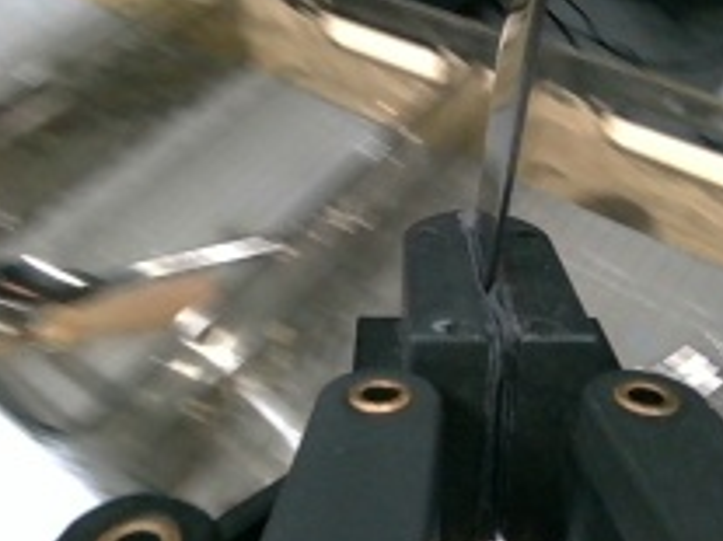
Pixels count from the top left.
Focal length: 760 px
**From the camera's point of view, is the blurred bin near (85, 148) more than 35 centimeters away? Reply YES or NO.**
YES.

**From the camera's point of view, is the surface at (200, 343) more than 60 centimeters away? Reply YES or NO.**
NO.

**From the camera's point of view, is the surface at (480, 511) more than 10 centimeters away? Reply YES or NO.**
NO.

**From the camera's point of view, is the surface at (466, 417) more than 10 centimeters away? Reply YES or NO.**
NO.

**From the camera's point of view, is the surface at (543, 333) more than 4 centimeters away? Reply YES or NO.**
YES.

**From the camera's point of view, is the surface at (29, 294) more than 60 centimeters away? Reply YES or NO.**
NO.

